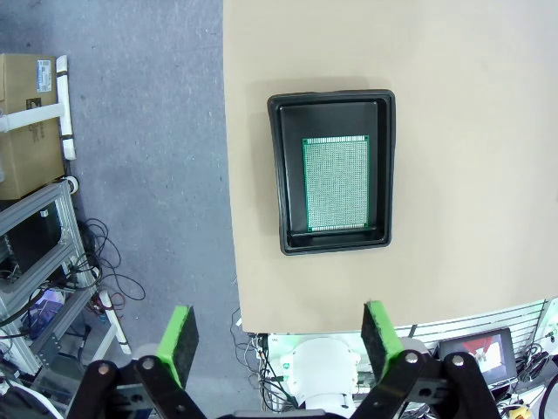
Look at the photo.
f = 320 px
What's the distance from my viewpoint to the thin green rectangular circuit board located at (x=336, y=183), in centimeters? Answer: 37.9 centimeters.
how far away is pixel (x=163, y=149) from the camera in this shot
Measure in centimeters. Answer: 123.1 centimeters.
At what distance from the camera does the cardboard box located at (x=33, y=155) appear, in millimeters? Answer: 1016 millimeters.
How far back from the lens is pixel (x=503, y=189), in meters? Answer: 0.380 meters.
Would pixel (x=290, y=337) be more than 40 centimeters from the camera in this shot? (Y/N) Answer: Y.
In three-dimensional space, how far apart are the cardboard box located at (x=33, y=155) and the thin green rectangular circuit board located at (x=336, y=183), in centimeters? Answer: 128.7 centimeters.
